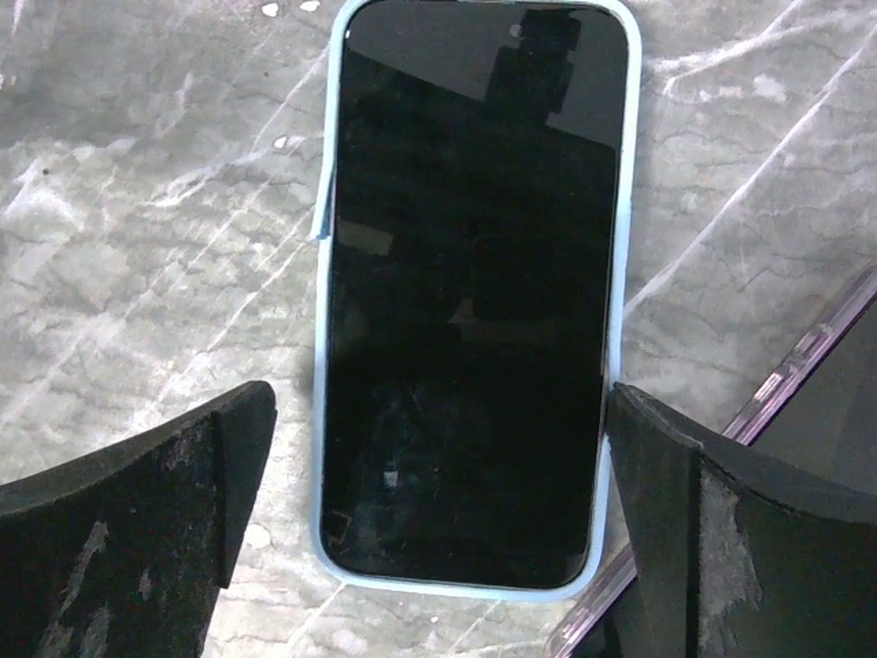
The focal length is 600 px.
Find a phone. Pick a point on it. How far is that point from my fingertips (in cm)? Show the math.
Where the fingertips would meet: pixel (438, 401), depth ≈ 14.9 cm
Phone: pixel (473, 220), depth ≈ 15.2 cm
Ahead = object depth - fingertip depth = 15.2 - 14.9 = 0.3 cm
Right of the fingertips ≈ 0.9 cm
Down from the fingertips ≈ -4.6 cm
Distance = √(ahead² + right² + down²) = √(0.3² + 0.9² + (-4.6)²) = 4.7 cm
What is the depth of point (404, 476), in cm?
15.7
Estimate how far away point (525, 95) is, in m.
0.15
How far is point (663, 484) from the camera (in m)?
0.10
